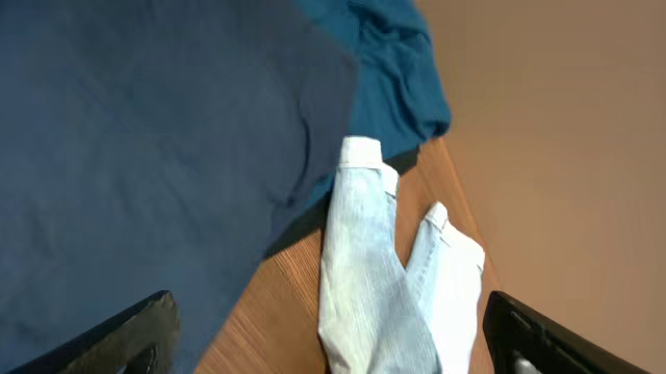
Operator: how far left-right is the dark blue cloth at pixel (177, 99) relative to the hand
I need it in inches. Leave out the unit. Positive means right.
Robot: -4.5
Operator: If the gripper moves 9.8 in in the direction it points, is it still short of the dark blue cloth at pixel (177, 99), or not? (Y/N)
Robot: N
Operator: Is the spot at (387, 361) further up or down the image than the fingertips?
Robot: down
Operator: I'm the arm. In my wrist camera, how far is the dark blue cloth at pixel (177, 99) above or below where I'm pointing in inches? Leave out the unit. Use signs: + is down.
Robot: -0.9
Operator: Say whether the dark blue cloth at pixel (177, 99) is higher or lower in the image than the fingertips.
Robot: higher
